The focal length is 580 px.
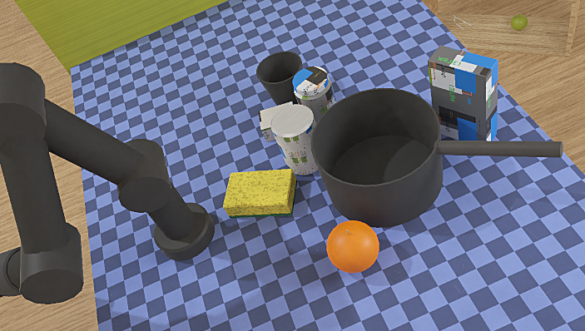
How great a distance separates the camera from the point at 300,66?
107.7 cm

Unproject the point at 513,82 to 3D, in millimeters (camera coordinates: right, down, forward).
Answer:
(820, -308, 2124)

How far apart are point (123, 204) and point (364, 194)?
0.35m

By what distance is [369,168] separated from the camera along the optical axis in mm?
984

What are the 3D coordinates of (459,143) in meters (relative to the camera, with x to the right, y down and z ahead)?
(0.240, -0.032, 0.820)

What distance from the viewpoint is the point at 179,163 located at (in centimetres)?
111.9

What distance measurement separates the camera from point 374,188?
0.82 meters

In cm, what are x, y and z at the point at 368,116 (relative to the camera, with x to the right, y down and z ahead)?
(13.0, -8.4, 98.7)

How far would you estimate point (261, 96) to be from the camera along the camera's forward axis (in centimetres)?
117.7

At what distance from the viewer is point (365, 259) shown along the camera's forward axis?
82.5 centimetres

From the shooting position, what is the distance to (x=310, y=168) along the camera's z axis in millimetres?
1000

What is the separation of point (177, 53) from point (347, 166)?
567mm

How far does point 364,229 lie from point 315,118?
28.2cm

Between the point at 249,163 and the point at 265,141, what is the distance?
5.6 cm

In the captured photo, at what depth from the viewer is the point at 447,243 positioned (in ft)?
2.82

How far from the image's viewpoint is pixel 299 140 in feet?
3.10

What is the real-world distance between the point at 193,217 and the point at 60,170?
1.73 meters

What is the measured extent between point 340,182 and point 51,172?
392 millimetres
